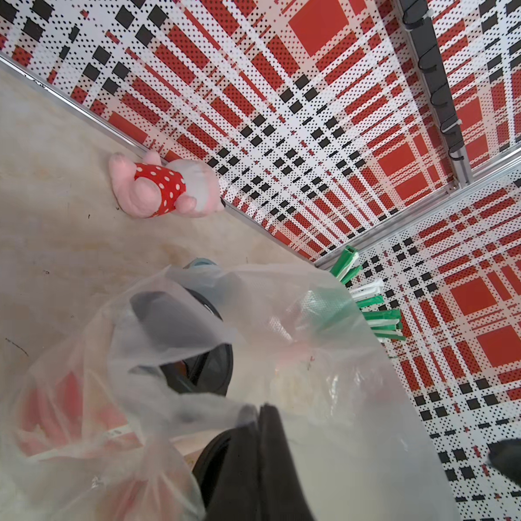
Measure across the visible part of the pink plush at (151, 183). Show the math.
Actual size ≈ 16.2 cm
Opposite edges: (112, 184), (218, 183)
Size in pixels = √((218 − 112)² + (184 − 183)²) = 106 px
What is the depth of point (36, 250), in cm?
31.1
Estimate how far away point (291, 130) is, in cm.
60.0
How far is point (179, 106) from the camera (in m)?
0.530
